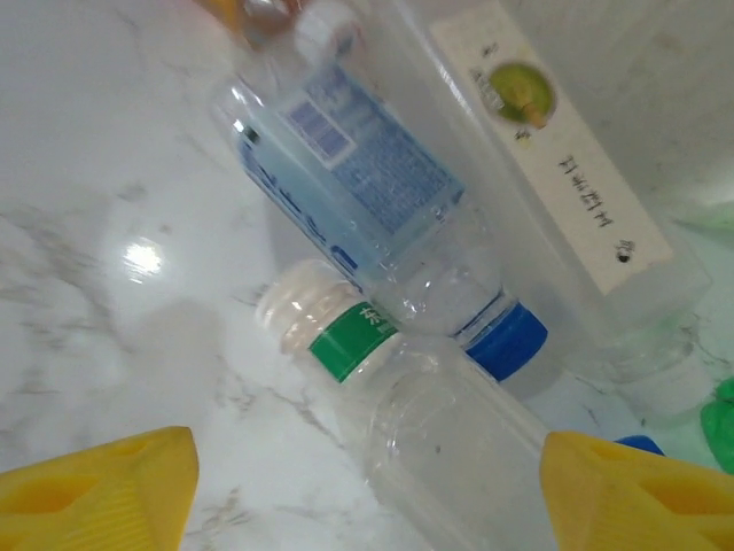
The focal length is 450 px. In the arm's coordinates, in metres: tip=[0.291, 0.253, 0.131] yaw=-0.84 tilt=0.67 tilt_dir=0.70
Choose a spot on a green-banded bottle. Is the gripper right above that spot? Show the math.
Green-banded bottle: pixel (403, 392)
Where the gripper would land: (366, 428)
Gap right in the picture ≈ 0.013 m
Gap up in the picture ≈ 0.013 m
Picture right, in the arm's axes = (cos(yaw), sin(yaw)) = (cos(-0.84), sin(-0.84)) = (0.667, -0.745)
Picture up, in the arm's axes = (-sin(yaw), cos(yaw)) = (0.745, 0.667)
Move = gap right · picture right + gap up · picture up = 0.013 · (0.667, -0.745) + 0.013 · (0.745, 0.667) = (0.018, -0.001) m
Target = tip + move = (0.291, 0.253) + (0.018, -0.001) = (0.309, 0.252) m
Length of the move = √(0.018² + (-0.001)²) = 0.018 m
Lined up (within 0.02 m)? 0.018 < 0.02, so yes
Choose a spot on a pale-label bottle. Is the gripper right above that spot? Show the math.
Pale-label bottle: pixel (563, 172)
Where the gripper would land: (366, 428)
Gap right in the picture ≈ 0.073 m
Gap up in the picture ≈ 0.090 m
Picture right, in the arm's axes = (cos(yaw), sin(yaw)) = (cos(-0.84), sin(-0.84)) = (0.667, -0.745)
Picture up, in the arm's axes = (-sin(yaw), cos(yaw)) = (0.745, 0.667)
Move = gap right · picture right + gap up · picture up = 0.073 · (0.667, -0.745) + 0.090 · (0.745, 0.667) = (0.116, 0.006) m
Target = tip + move = (0.291, 0.253) + (0.116, 0.006) = (0.407, 0.259) m
Length of the move = √(0.116² + 0.006²) = 0.116 m
Lined up (within 0.02 m)? 0.116 ≥ 0.02, so no
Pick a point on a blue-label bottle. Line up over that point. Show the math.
Blue-label bottle: pixel (356, 172)
Where the gripper would land: (366, 428)
Gap right in the picture ≈ -0.004 m
Gap up in the picture ≈ 0.090 m
Picture right, in the arm's axes = (cos(yaw), sin(yaw)) = (cos(-0.84), sin(-0.84)) = (0.667, -0.745)
Picture up, in the arm's axes = (-sin(yaw), cos(yaw)) = (0.745, 0.667)
Move = gap right · picture right + gap up · picture up = -0.004 · (0.667, -0.745) + 0.090 · (0.745, 0.667) = (0.064, 0.063) m
Target = tip + move = (0.291, 0.253) + (0.064, 0.063) = (0.355, 0.316) m
Length of the move = √(0.064² + 0.063²) = 0.090 m
Already lined up (within 0.02 m)? 0.090 ≥ 0.02, so no
